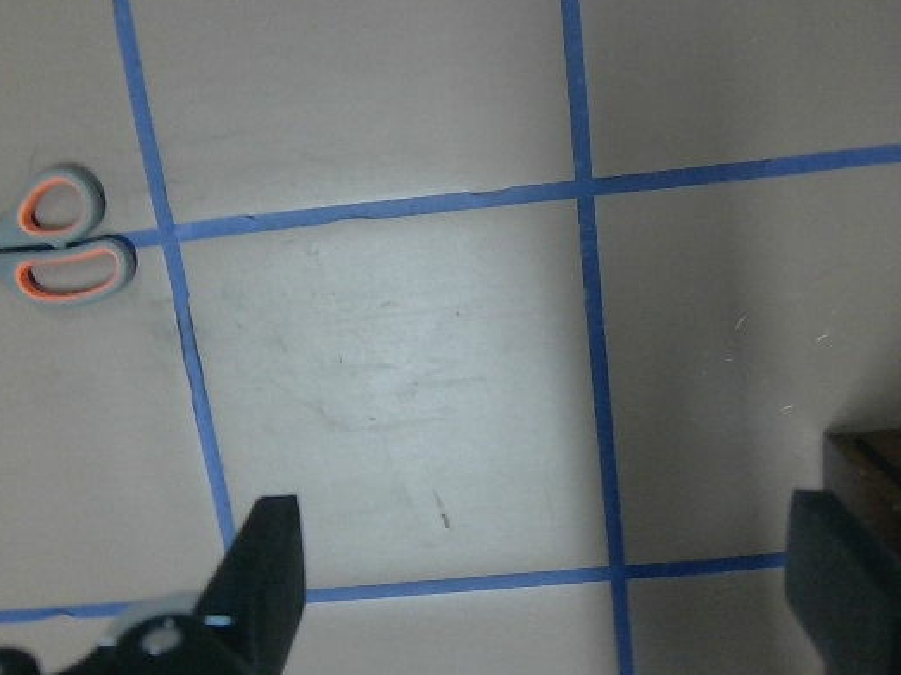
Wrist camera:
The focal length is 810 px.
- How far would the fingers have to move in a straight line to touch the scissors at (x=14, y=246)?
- about 42.4 cm
